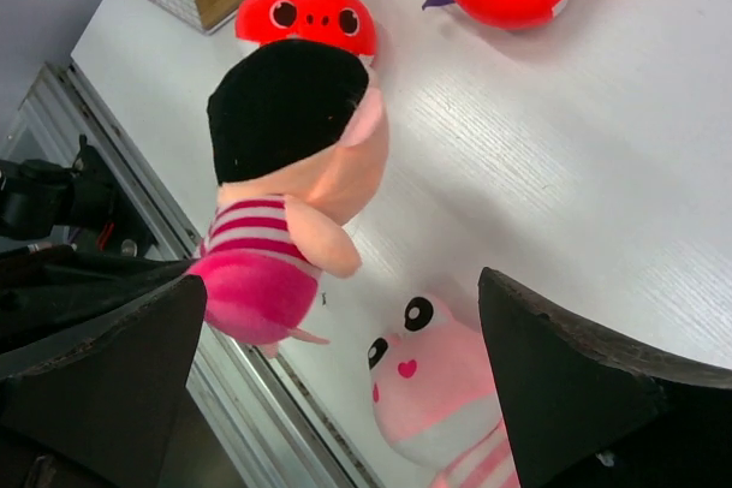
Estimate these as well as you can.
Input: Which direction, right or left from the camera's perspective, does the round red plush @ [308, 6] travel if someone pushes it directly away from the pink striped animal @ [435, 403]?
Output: left
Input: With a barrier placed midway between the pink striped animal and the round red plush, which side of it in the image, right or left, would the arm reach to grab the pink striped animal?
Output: right
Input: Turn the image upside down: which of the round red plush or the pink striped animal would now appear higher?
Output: the pink striped animal
